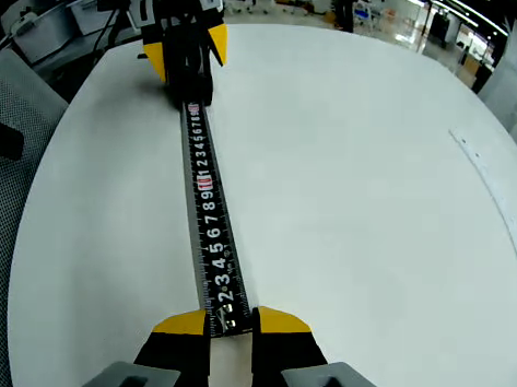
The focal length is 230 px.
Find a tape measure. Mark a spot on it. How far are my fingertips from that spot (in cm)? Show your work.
Where the fingertips would meet: pixel (238, 301), depth ≈ 12.5 cm
Tape measure: pixel (219, 272), depth ≈ 12.9 cm
Forward = object depth − fingertip depth = 12.9 − 12.5 = 0.4 cm
Right of the fingertips ≈ -1.1 cm
Down from the fingertips ≈ -1.7 cm
Total distance = √(forward² + right² + down²) = √(0.4² + (-1.1)² + (-1.7)²) = 2.1 cm
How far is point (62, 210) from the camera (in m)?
0.167
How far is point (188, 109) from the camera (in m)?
0.219
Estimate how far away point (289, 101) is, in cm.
23.9
